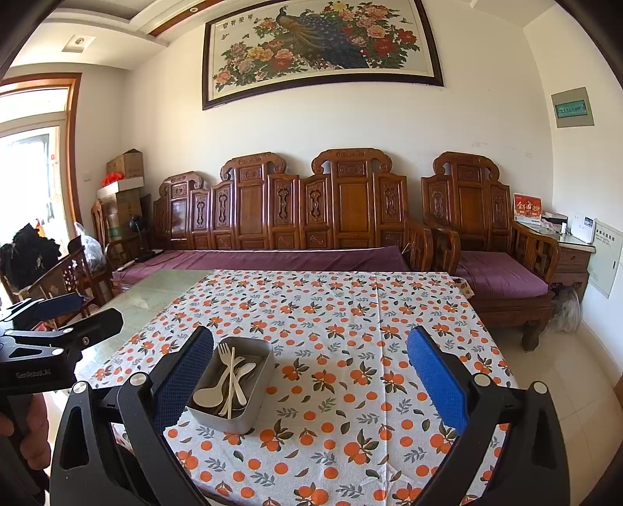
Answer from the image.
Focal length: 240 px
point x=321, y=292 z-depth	0.780 metres.
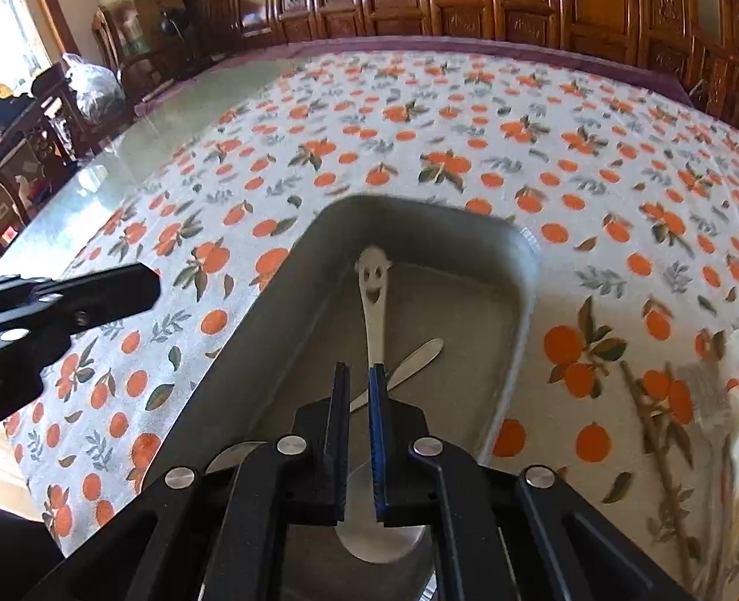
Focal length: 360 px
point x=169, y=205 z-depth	0.344 metres.
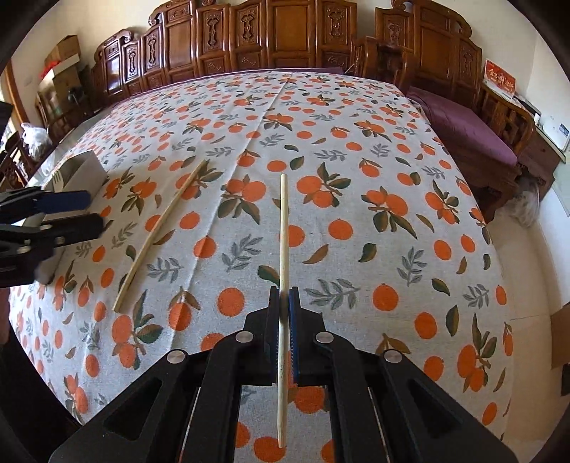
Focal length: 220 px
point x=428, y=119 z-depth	0.535 metres.
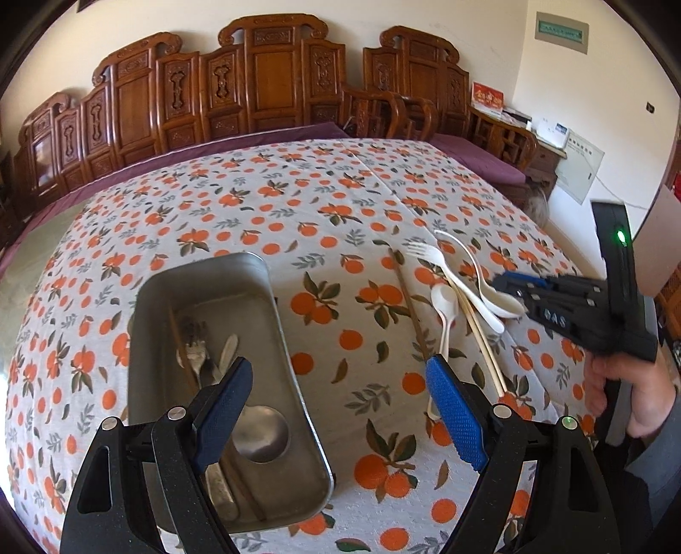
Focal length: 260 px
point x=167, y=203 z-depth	0.373 metres.
